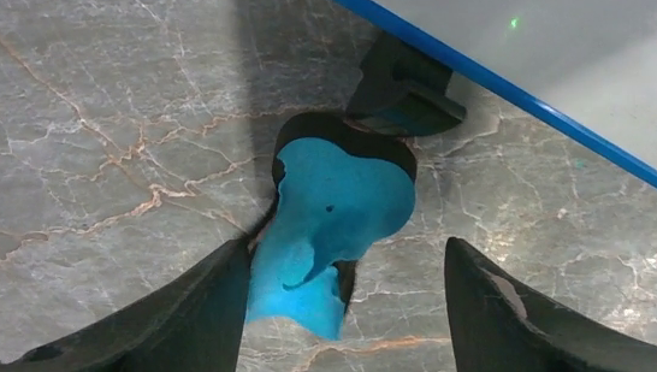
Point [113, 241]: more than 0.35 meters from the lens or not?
No
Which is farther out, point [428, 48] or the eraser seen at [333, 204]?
The eraser seen at [333, 204]
